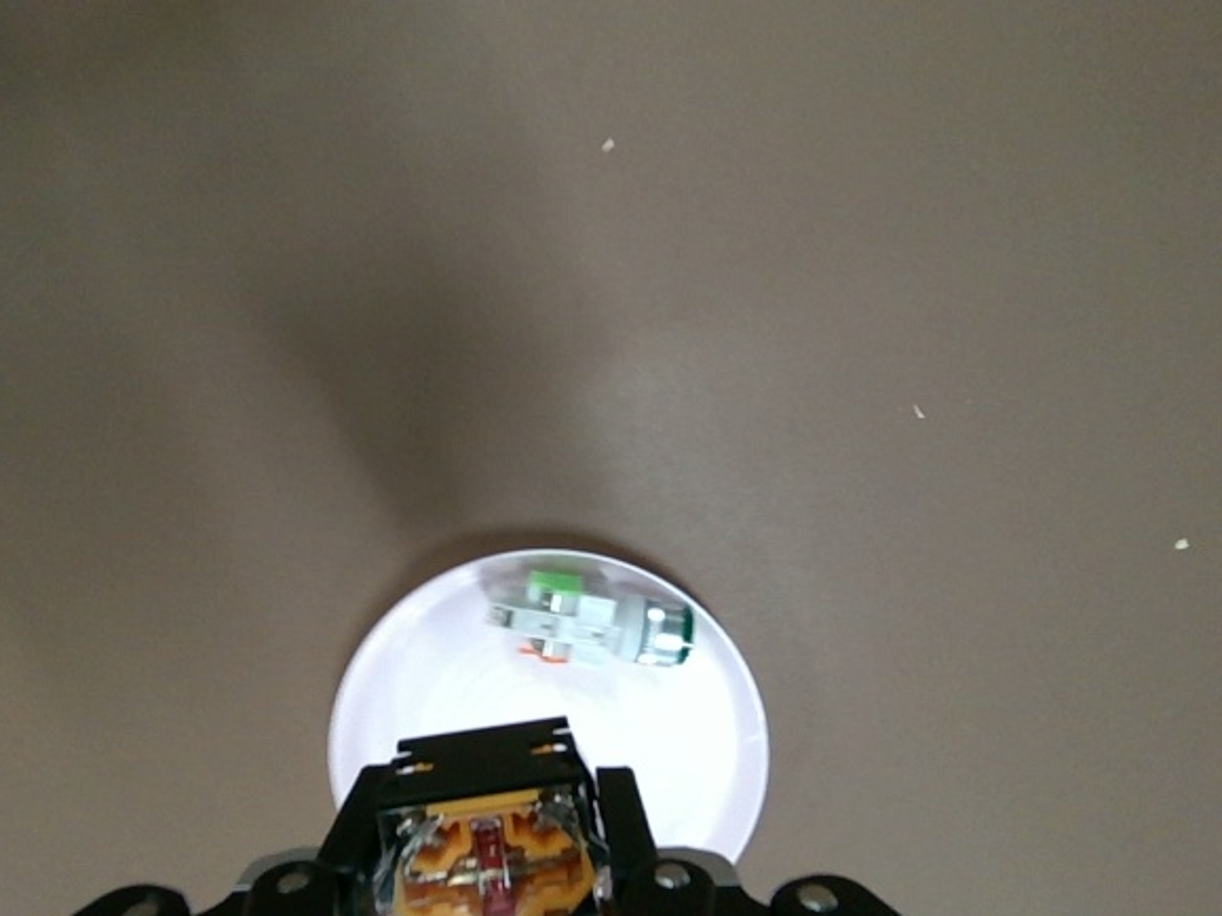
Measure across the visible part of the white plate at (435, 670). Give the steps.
Real size ≈ 17.6 cm
Edge pixels: (350, 662), (764, 720)
Size in the image = √((764 − 350)² + (720 − 662)²) = 418 px
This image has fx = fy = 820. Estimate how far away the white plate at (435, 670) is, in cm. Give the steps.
Depth = focal length × real size / size in the image = 820 × 17.6 / 418 = 34.5 cm
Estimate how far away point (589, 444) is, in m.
0.341
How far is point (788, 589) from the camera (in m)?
0.349
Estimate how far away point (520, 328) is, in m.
0.334
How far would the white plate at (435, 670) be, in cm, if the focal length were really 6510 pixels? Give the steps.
Depth = focal length × real size / size in the image = 6510 × 17.6 / 418 = 274.1 cm
